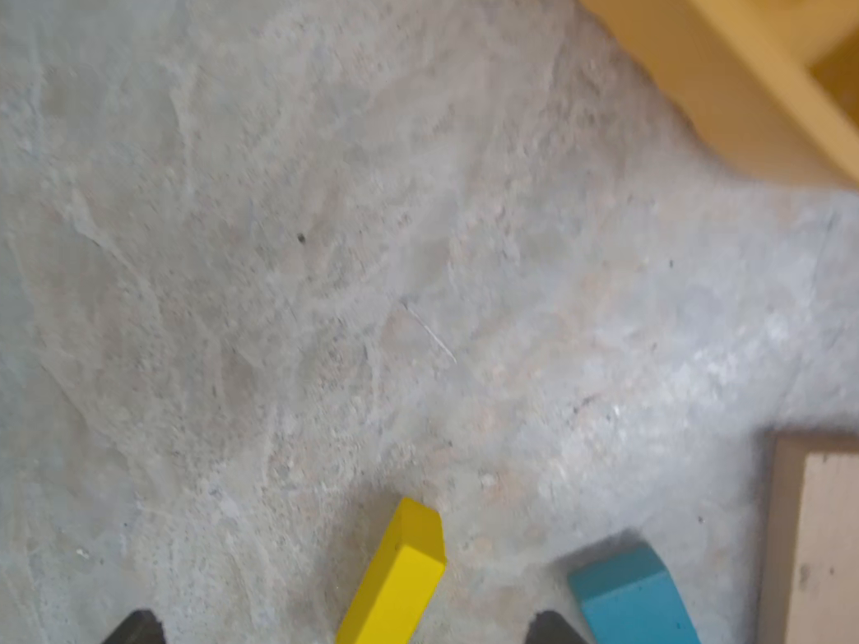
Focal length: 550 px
Report fingertip-to-yellow building block at x=405, y=572 range.
Answer: About 2.8 inches
